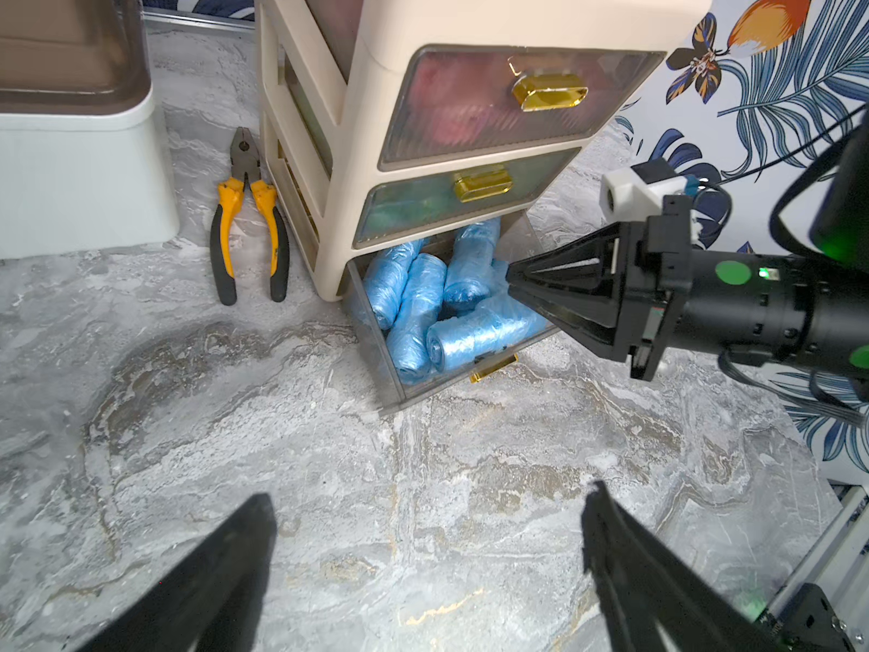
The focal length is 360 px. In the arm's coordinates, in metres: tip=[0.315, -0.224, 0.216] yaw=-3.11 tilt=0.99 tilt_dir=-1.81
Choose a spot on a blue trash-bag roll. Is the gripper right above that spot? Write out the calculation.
Blue trash-bag roll: pixel (423, 293)
Going straight down, the gripper lands at: (327, 511)
Offset right in the picture ≈ 0.055 m
Offset up in the picture ≈ 0.154 m
Picture right, in the arm's axes = (cos(yaw), sin(yaw)) = (cos(-3.11), sin(-3.11)) = (-1.000, -0.032)
Picture up, in the arm's axes = (-sin(yaw), cos(yaw)) = (0.032, -1.000)
Move = offset right · picture right + offset up · picture up = 0.055 · (-1.000, -0.032) + 0.154 · (0.032, -1.000) = (-0.050, -0.156) m
Goal = tip + move = (0.315, -0.224) + (-0.050, -0.156) = (0.265, -0.380) m
Distance to move = √((-0.050)² + (-0.156)²) = 0.164 m
Lined up (within 0.02 m)? 0.164 ≥ 0.02, so no
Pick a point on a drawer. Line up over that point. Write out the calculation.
Drawer: pixel (413, 205)
Going straight down, the gripper lands at: (327, 511)
Offset right in the picture ≈ 0.017 m
Offset up in the picture ≈ 0.168 m
Picture right, in the arm's axes = (cos(yaw), sin(yaw)) = (cos(-3.11), sin(-3.11)) = (-1.000, -0.032)
Picture up, in the arm's axes = (-sin(yaw), cos(yaw)) = (0.032, -1.000)
Move = offset right · picture right + offset up · picture up = 0.017 · (-1.000, -0.032) + 0.168 · (0.032, -1.000) = (-0.012, -0.169) m
Goal = tip + move = (0.315, -0.224) + (-0.012, -0.169) = (0.303, -0.393) m
Distance to move = √((-0.012)² + (-0.169)²) = 0.169 m
Lined up before moving (within 0.02 m)? 0.169 ≥ 0.02, so no
